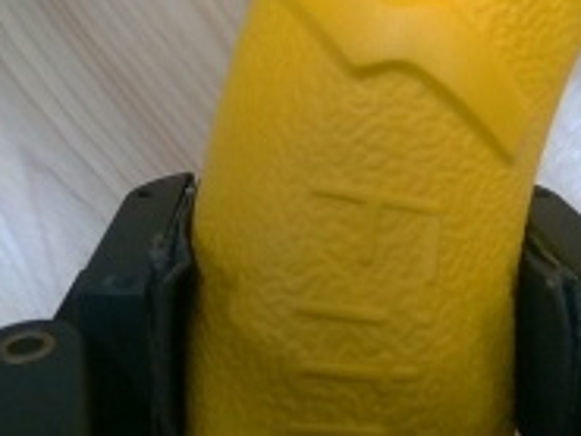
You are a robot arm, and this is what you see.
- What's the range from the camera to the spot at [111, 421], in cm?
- Maybe 7.6 cm.
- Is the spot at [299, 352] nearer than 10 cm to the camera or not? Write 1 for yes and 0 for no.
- 1
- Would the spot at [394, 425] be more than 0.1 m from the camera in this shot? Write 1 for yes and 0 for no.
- 0
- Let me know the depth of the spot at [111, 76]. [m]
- Depth: 0.162 m.
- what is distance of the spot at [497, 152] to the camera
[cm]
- I'd say 7.0 cm.
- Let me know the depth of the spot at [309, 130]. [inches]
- About 2.7 in.
